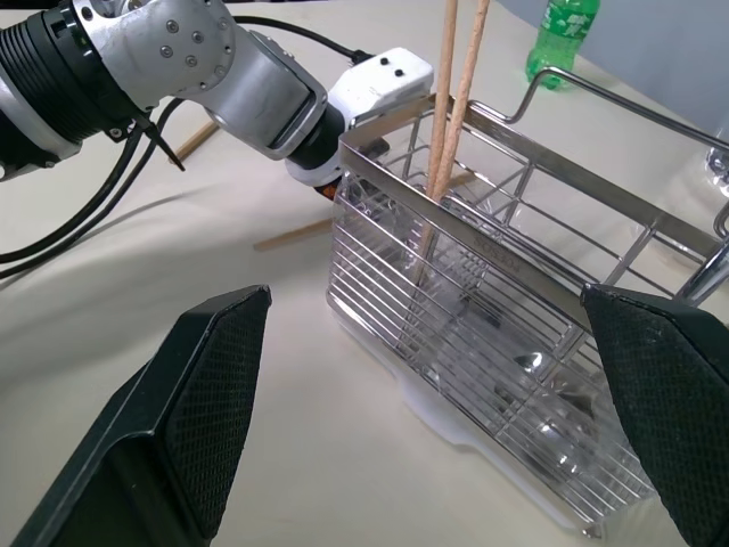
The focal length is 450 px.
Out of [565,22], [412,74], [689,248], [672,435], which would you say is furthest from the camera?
[565,22]

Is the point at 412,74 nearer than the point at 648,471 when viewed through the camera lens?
No

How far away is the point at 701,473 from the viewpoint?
65 millimetres

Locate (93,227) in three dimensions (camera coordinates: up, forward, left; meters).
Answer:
(0.037, 0.348, 0.208)

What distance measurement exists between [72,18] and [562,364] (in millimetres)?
261

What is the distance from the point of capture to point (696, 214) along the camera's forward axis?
14.93 inches

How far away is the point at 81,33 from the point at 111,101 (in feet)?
0.100

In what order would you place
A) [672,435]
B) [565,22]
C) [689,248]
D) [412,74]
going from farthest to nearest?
[565,22]
[412,74]
[689,248]
[672,435]

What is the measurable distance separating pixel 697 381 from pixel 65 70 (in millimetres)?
256

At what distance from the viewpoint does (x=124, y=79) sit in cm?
21.3

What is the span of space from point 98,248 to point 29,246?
0.045 meters

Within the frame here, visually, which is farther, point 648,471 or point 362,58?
point 362,58

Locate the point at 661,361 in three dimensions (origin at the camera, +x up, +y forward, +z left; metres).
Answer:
(-0.015, 0.074, -0.050)

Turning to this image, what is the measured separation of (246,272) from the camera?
0.340m

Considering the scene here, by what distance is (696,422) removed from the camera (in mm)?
66

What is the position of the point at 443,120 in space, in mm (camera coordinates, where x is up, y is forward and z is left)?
(82, 239, -45)

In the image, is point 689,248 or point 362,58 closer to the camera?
point 689,248

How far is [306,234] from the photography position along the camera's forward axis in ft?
1.234

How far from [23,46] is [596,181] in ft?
0.892

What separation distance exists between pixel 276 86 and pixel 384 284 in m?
0.126

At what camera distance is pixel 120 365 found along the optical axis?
0.278m

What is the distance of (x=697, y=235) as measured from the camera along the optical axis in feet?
0.644

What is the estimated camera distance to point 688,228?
197mm
